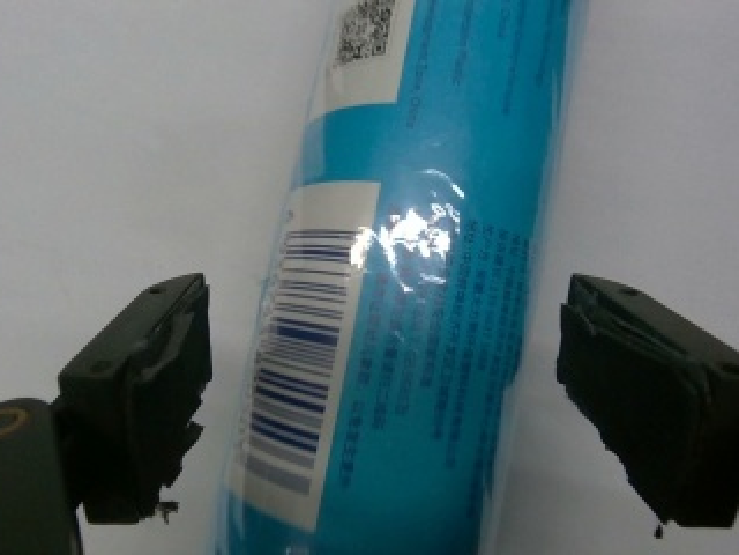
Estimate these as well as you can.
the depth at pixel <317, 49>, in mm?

158mm

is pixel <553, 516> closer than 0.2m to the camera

Yes

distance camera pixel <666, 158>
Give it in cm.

15.0cm

